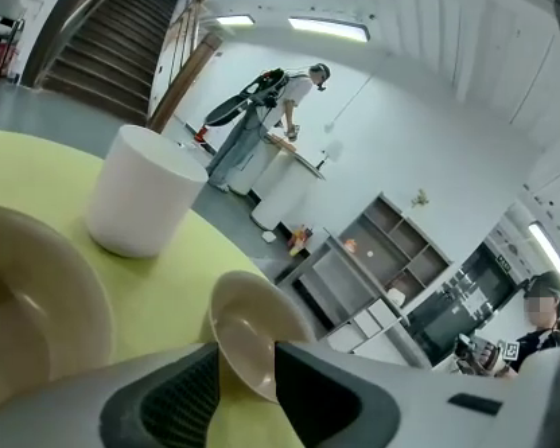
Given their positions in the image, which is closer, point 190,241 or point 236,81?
point 190,241

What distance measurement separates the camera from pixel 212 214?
1.448 metres

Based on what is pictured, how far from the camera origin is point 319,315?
1902mm

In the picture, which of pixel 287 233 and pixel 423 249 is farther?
pixel 287 233

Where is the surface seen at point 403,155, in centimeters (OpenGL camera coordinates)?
(120.1, 67.7, -185.8)

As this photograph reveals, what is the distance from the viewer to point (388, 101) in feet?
6.553

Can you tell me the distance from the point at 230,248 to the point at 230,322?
14.4 centimetres

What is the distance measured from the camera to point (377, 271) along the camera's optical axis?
1.768 meters

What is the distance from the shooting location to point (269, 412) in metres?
0.128

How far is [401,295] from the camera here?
1.528 meters

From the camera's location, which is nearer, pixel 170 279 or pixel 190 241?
pixel 170 279

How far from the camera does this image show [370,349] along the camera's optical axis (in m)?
2.271

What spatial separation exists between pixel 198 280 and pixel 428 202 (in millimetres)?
2086

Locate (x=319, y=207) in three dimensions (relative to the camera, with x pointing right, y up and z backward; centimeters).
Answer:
(41.6, 17.1, -215.4)

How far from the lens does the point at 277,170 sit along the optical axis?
2.449m

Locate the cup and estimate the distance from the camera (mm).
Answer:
[146,189], 121 mm

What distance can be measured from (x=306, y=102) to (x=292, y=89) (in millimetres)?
842

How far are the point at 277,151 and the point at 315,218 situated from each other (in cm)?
88.7
